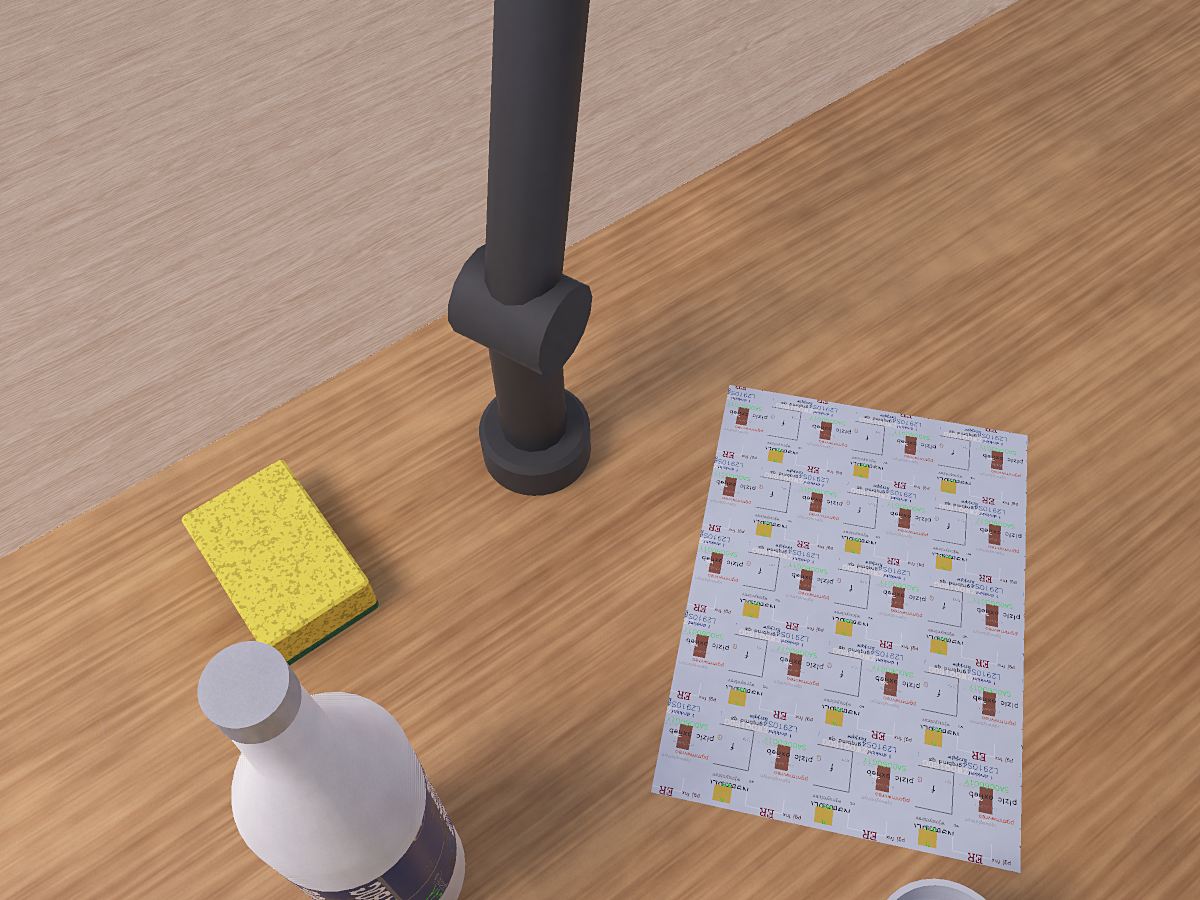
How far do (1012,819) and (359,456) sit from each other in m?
0.474

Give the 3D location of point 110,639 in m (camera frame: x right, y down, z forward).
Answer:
(-0.310, 0.120, 0.692)

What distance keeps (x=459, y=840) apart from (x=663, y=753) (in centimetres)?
12.8

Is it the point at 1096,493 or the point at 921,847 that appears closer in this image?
the point at 921,847

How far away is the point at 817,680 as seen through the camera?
67.2 cm

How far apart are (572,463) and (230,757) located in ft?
0.906

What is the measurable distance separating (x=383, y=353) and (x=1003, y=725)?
1.611ft

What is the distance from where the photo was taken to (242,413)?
166.4 centimetres

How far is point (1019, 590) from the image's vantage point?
27.64 inches

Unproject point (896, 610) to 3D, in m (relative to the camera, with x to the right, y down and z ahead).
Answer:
(0.189, 0.102, 0.696)

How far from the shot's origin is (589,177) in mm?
1920

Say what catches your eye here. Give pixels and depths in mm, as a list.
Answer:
- sponge (281, 562): 678 mm
- bottle (328, 785): 415 mm

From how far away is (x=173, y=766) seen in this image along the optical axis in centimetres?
64.9

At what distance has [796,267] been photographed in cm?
84.9

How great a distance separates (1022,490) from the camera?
2.431 feet

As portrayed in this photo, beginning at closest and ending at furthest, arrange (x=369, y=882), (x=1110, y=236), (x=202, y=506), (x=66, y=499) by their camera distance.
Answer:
(x=369, y=882) → (x=202, y=506) → (x=1110, y=236) → (x=66, y=499)

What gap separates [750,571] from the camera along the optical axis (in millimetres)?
712

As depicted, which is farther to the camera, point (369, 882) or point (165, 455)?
point (165, 455)
